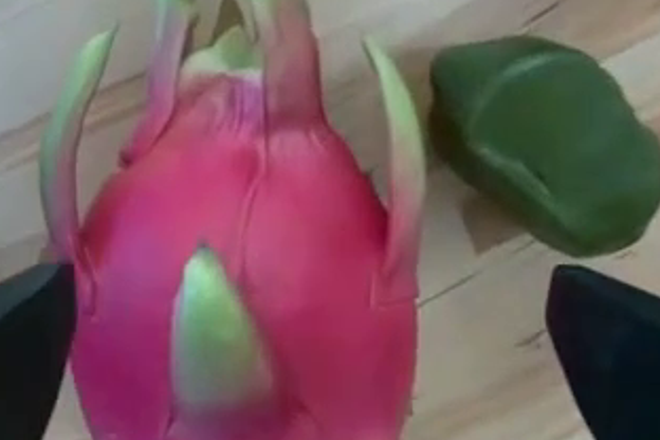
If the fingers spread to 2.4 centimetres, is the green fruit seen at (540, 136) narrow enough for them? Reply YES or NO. NO
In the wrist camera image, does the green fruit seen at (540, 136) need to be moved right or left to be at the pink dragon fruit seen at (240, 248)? left
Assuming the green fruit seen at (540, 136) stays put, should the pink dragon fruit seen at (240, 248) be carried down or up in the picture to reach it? up
